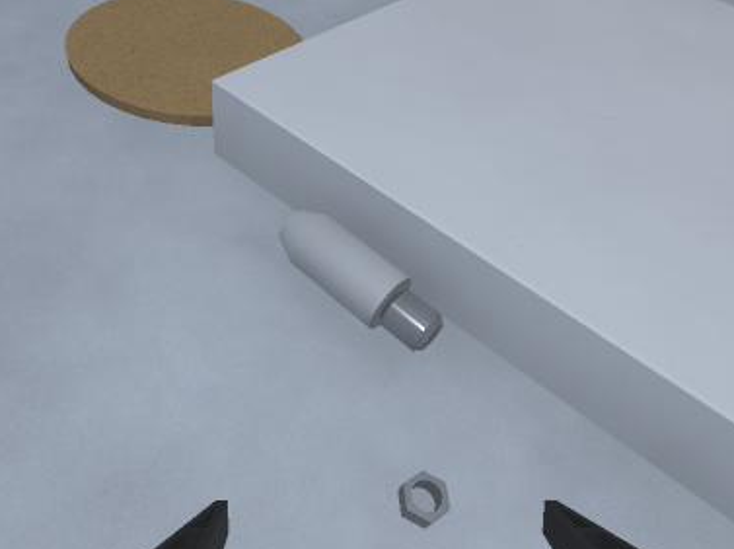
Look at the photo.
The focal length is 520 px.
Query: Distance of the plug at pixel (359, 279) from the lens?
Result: Around 13.2 cm
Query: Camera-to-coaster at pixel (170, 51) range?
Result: Around 20.3 cm
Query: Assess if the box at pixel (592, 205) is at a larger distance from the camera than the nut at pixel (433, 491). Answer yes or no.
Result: Yes
